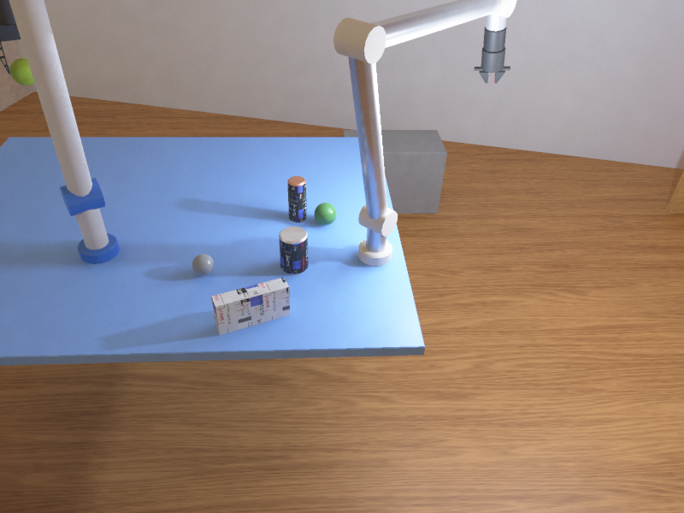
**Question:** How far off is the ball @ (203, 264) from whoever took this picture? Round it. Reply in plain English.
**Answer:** Around 5 feet.

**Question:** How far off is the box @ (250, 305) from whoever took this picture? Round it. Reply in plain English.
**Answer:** Around 4 feet.

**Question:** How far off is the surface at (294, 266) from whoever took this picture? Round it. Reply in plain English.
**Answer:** Around 5 feet.

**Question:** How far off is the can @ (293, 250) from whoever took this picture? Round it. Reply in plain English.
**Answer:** Around 5 feet.

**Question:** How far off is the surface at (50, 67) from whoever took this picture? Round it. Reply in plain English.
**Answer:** Around 4 feet.

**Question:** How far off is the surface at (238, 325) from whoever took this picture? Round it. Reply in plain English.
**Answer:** Around 4 feet.

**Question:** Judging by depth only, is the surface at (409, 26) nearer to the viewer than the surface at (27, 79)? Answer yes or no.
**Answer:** Yes

